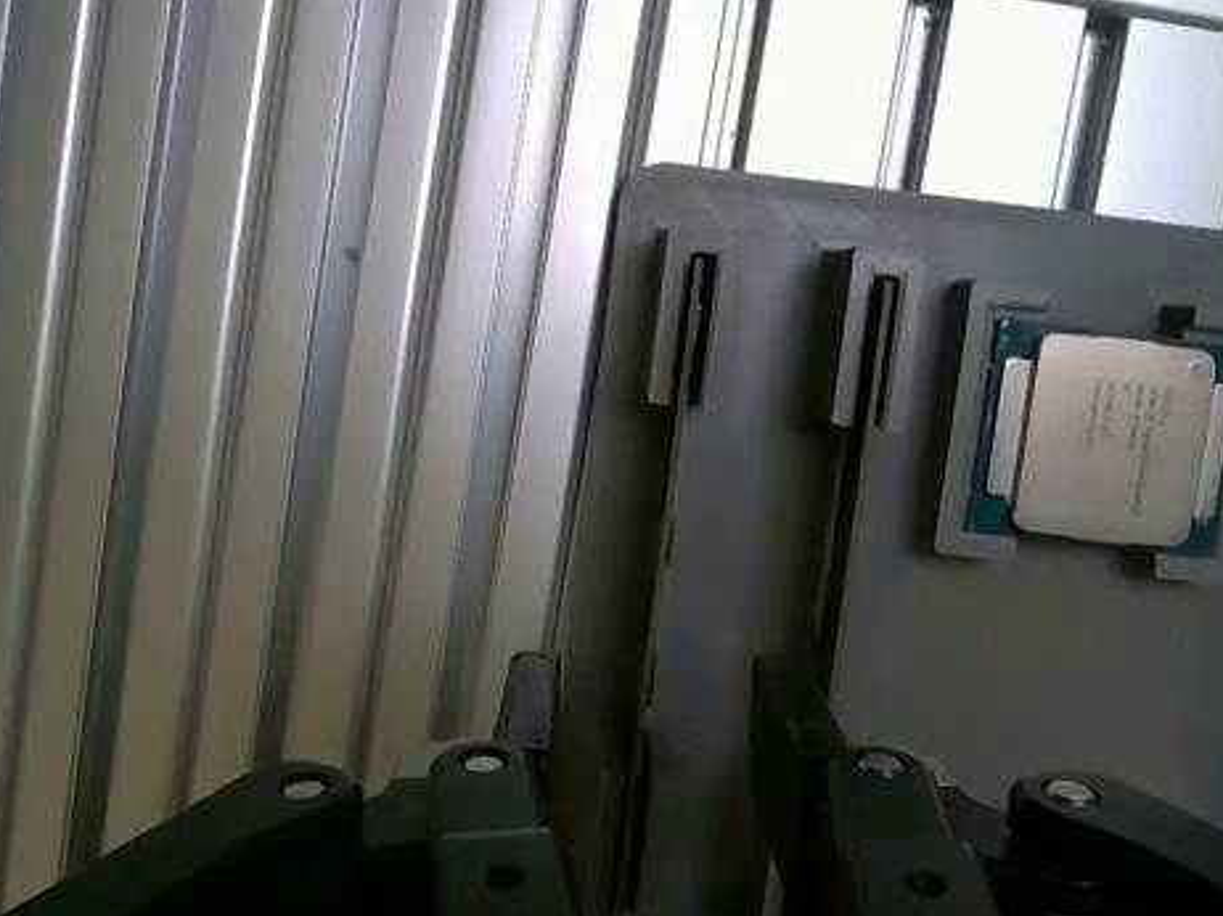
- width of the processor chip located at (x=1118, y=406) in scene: 3.7 cm
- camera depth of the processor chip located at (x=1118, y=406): 21.3 cm
